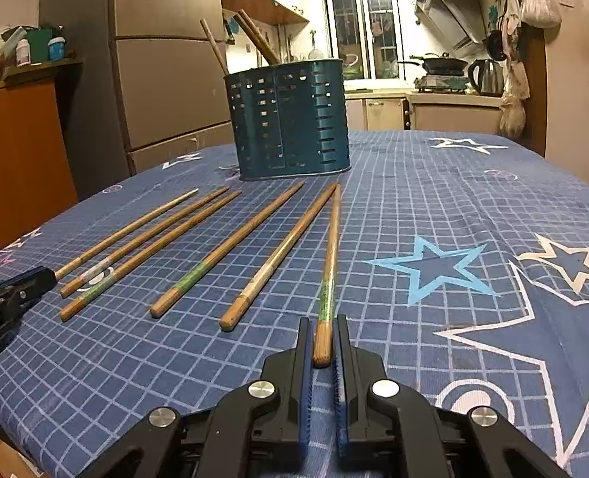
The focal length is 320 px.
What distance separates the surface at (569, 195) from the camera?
24.0 cm.
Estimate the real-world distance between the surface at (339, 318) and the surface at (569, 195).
29.3 cm.
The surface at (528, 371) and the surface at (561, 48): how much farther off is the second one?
70.1 cm.
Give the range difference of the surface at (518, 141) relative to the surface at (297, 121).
77.9 cm.
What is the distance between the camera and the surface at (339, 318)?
13.0 cm.
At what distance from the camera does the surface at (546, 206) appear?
22.1 cm.
